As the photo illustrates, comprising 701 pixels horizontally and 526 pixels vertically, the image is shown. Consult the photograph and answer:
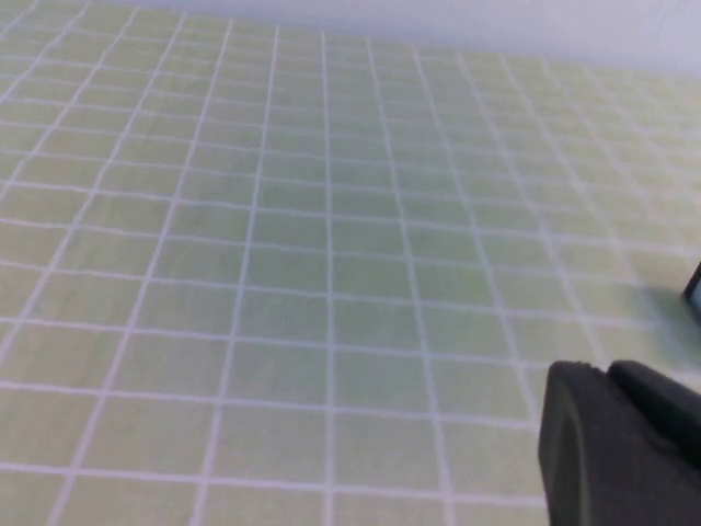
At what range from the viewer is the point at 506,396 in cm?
31.7

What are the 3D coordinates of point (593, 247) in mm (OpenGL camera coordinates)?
(161, 20, -438)

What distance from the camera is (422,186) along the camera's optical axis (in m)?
0.469

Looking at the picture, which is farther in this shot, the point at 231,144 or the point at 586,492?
the point at 231,144

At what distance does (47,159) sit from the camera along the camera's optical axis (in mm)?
424

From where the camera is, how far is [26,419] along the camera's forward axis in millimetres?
262

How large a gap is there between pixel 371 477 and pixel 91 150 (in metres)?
0.298

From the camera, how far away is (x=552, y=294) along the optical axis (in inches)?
15.31

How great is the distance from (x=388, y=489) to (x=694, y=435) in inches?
7.52

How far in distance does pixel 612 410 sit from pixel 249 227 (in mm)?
322

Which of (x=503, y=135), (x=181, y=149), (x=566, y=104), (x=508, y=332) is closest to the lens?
(x=508, y=332)

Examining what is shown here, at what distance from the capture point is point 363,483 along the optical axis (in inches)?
10.39

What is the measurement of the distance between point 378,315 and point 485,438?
0.088 meters

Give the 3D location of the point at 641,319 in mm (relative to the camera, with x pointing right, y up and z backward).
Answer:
(168, -24, -383)

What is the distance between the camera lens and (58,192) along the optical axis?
39.5 centimetres

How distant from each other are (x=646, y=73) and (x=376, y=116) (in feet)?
1.221

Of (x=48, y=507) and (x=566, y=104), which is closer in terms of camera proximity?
(x=48, y=507)

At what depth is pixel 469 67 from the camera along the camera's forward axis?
0.686m

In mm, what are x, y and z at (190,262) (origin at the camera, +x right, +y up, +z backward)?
(-85, 8, -360)

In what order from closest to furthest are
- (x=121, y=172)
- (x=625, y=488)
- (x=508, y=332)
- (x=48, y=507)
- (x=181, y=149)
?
(x=625, y=488) < (x=48, y=507) < (x=508, y=332) < (x=121, y=172) < (x=181, y=149)

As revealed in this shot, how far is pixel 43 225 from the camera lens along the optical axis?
1.203ft

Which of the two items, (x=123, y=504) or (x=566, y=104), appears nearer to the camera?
(x=123, y=504)

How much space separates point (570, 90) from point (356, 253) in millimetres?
393
